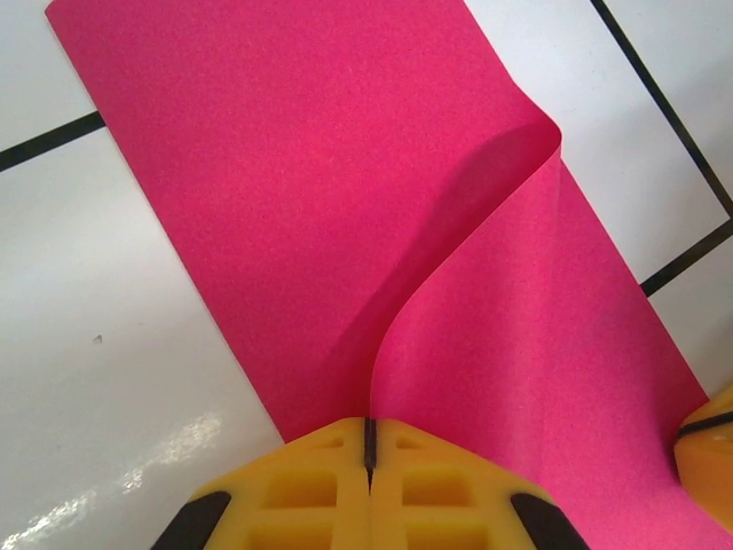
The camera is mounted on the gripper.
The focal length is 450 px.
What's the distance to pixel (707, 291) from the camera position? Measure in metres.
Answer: Around 0.120 m.
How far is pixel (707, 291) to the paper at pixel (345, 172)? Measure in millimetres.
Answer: That's roughly 101 mm.
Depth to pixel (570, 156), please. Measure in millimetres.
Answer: 119 mm, roughly.
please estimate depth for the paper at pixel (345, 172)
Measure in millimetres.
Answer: About 107 mm.
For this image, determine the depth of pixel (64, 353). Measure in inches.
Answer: It's 3.6 in away.
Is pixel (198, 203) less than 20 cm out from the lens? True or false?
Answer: true
